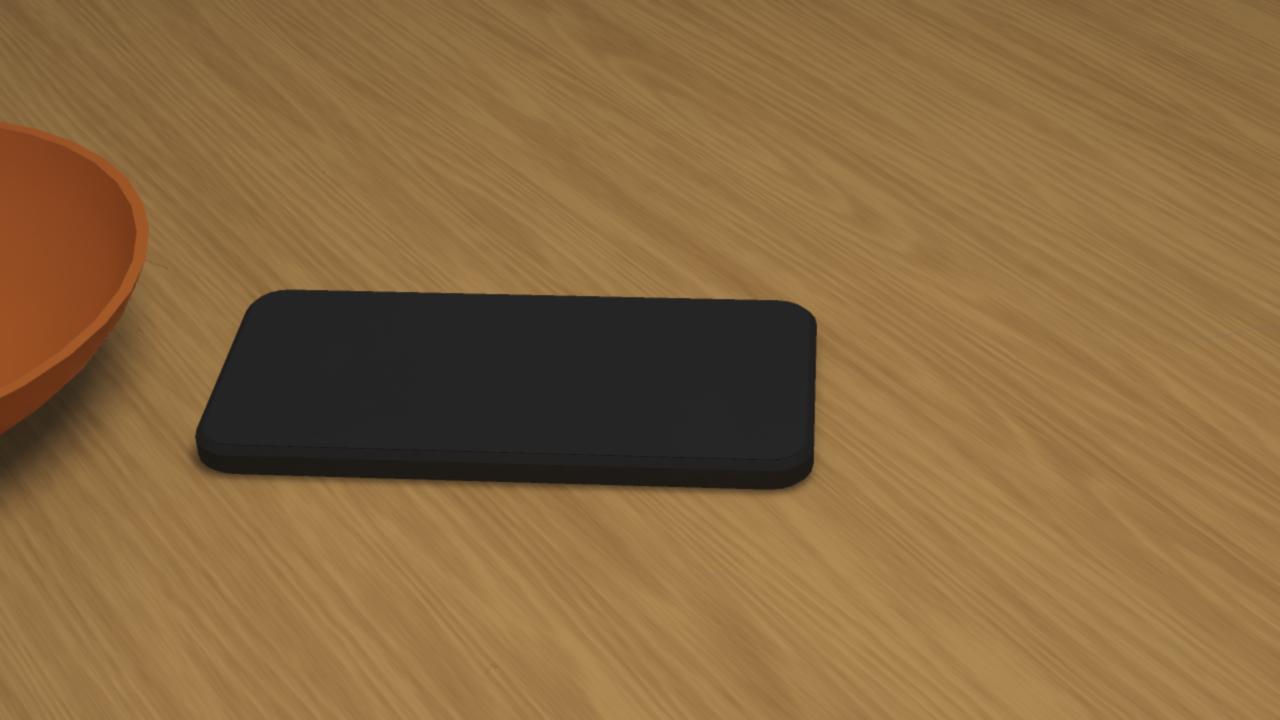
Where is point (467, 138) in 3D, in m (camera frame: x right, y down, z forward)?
(-0.050, -0.065, 0.625)

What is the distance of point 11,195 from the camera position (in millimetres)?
563

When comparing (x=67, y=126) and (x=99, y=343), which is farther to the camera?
(x=67, y=126)

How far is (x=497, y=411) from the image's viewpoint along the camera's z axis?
0.499 metres

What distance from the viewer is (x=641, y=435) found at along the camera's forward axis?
0.490m

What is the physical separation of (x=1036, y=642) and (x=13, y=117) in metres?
0.362

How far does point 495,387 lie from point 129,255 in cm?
9.6

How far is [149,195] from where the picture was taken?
60.2cm

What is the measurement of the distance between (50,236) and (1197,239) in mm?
301

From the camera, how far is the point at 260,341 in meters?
0.525

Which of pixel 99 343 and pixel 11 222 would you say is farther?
pixel 11 222

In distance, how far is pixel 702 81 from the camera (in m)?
0.651

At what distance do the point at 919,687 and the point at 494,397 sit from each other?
0.129 meters

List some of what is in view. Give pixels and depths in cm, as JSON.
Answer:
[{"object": "phone", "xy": [517, 389], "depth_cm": 50.6}]

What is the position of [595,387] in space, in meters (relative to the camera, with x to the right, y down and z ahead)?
(-0.011, 0.007, 0.506)

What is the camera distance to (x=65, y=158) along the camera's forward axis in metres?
0.555

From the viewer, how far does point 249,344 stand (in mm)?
524

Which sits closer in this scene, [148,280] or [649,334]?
[649,334]
